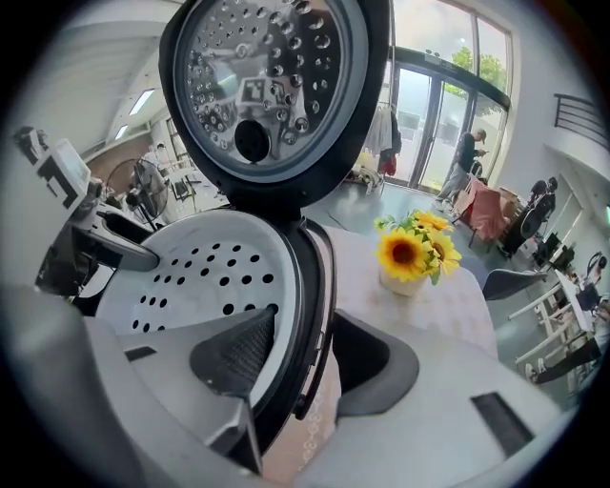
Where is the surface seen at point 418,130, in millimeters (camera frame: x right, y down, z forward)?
(2096, -2042, 1846)

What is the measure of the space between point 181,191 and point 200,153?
449.3 cm

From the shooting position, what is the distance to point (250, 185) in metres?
0.159

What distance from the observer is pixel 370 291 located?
0.283 meters

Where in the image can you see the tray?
[192,268]

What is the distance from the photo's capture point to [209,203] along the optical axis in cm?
277.4

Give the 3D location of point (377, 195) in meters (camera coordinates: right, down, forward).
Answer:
(1.249, -0.771, 2.272)

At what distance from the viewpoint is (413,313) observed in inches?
9.53

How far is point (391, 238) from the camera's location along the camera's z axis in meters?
0.226

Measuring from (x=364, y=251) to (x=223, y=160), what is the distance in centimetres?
36.2

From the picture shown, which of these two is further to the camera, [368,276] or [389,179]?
[389,179]

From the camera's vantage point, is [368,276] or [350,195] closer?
[368,276]

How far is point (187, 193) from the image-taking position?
3.185 meters

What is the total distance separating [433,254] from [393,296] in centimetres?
13.3

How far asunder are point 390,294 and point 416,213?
0.179m

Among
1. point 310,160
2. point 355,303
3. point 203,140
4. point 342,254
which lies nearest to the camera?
point 310,160

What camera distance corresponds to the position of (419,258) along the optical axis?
7.84 inches

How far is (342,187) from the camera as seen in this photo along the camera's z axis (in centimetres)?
246.1
